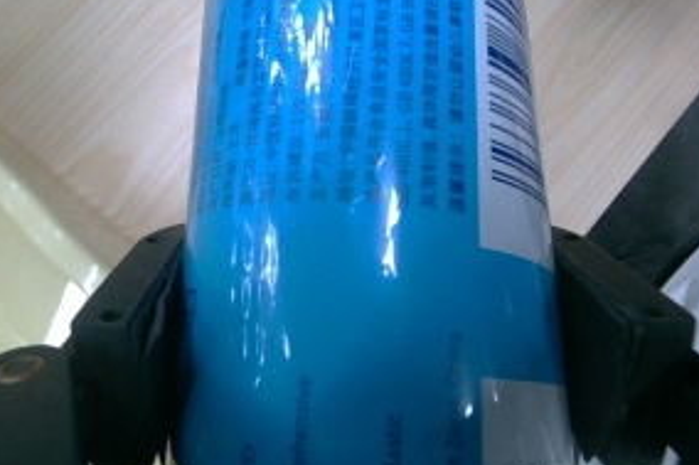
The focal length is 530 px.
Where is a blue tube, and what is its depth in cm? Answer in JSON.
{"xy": [375, 402], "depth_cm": 6.4}
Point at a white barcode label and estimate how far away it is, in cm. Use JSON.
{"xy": [513, 205], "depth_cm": 7.5}
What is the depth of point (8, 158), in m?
0.290
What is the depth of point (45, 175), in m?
0.294
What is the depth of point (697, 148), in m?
0.408
